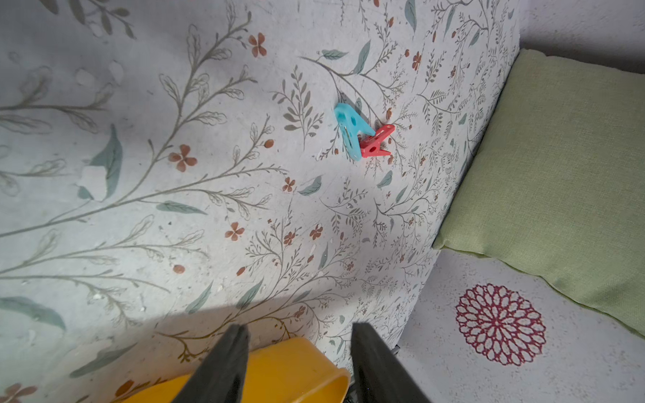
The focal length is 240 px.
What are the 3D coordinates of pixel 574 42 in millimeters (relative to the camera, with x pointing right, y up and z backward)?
(494, 292, -511)

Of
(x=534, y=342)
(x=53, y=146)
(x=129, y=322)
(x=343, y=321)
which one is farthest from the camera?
(x=534, y=342)

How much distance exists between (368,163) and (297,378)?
0.677 feet

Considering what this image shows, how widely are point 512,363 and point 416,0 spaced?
29.86 inches

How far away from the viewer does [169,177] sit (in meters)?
0.128

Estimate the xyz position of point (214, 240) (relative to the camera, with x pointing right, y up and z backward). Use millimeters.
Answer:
(-75, -25, -162)

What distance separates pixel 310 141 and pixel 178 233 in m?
0.114

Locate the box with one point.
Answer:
[335, 374]

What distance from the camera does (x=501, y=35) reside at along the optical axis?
0.419m

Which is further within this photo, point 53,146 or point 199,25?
point 199,25

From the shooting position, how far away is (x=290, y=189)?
0.197m

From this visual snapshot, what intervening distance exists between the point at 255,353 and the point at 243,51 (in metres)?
0.237

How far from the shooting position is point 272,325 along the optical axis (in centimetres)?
24.4

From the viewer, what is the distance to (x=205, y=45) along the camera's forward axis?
120 mm

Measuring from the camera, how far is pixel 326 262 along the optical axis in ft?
0.909

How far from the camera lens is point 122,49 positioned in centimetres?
9.8

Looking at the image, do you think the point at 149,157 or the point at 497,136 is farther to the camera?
the point at 497,136

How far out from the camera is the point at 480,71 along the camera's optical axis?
0.410 metres
